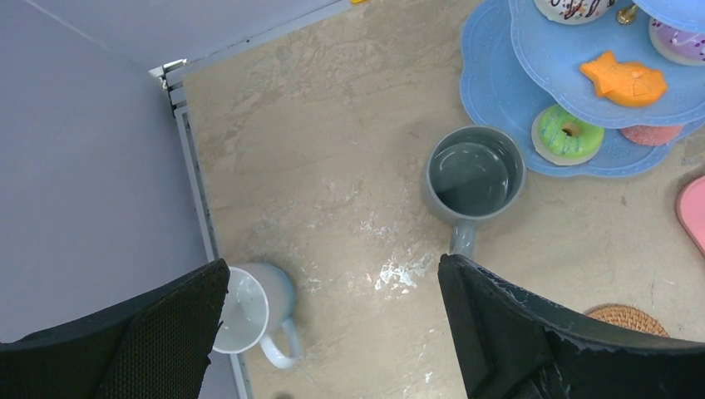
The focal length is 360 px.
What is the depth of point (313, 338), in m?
0.432
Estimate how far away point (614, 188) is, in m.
0.384
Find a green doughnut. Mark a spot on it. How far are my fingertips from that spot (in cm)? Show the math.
Where the fingertips would meet: pixel (338, 263), depth ≈ 14.8 cm
Green doughnut: pixel (571, 137), depth ≈ 36.0 cm
Forward = object depth − fingertip depth = 36.0 − 14.8 = 21.2 cm
Right of the fingertips ≈ 22.5 cm
Down from the fingertips ≈ -9.1 cm
Straight-line distance = √(forward² + right² + down²) = √(21.2² + 22.5² + (-9.1)²) = 32.2 cm
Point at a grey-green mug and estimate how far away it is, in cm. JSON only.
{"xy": [475, 168], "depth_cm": 40.7}
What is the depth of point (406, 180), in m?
0.428
